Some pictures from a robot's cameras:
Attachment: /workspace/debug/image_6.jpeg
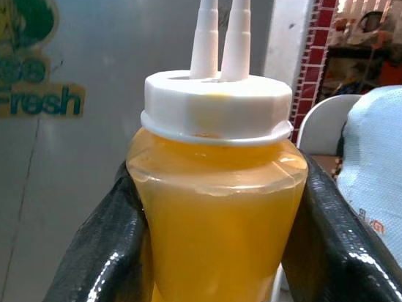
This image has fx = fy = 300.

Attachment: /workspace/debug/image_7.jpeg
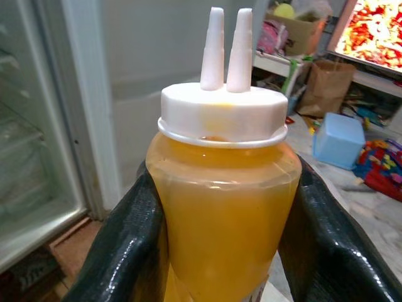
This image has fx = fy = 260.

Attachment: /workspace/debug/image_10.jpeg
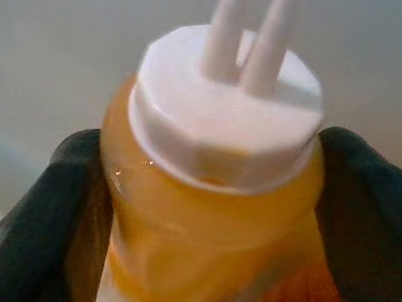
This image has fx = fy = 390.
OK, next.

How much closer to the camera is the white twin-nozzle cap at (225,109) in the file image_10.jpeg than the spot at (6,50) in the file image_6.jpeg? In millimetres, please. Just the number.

244

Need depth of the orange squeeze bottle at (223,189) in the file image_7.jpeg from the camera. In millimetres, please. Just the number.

58

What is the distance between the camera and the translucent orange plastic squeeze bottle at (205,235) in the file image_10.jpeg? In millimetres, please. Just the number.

68

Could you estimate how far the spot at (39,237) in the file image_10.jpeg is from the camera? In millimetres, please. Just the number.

60

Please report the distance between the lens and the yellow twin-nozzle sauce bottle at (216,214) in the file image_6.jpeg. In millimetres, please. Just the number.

60

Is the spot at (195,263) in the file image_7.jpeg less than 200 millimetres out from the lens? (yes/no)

yes

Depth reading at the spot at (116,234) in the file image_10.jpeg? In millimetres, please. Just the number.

84

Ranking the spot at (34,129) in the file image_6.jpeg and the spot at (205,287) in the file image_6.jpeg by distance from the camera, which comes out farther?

spot at (34,129) in the file image_6.jpeg

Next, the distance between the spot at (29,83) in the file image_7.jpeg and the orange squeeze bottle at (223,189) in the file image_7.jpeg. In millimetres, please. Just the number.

594

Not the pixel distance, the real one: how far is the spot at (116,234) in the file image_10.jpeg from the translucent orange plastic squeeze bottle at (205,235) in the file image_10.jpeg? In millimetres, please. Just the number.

25

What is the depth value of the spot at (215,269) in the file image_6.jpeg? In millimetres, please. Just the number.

68

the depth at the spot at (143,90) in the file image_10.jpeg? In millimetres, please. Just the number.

65

